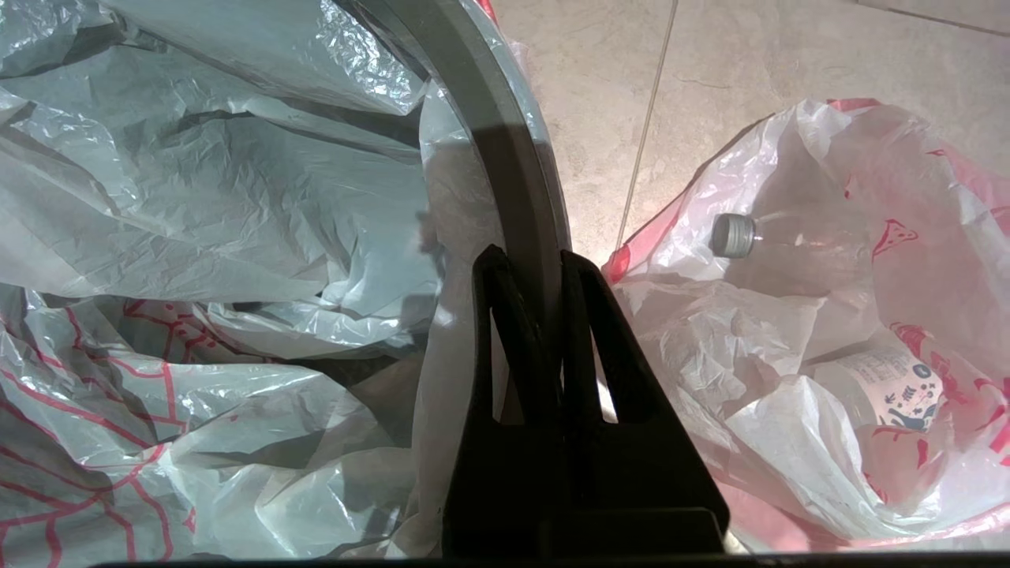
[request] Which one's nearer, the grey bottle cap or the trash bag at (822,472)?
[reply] the trash bag
